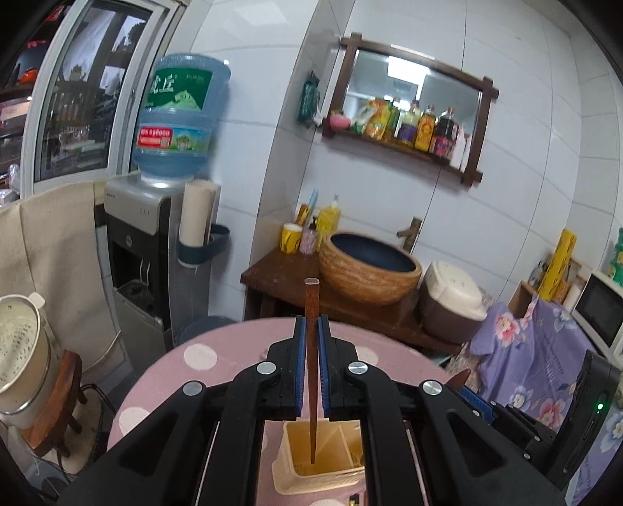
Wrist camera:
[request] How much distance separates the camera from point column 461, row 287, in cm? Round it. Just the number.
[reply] 61
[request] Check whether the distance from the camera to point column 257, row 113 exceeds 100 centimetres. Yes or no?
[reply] No.
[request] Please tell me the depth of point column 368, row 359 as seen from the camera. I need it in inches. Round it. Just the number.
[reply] 21
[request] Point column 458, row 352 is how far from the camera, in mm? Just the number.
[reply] 649
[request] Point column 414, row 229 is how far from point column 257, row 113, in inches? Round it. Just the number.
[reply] 30
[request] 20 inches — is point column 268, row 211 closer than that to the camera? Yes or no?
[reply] No.
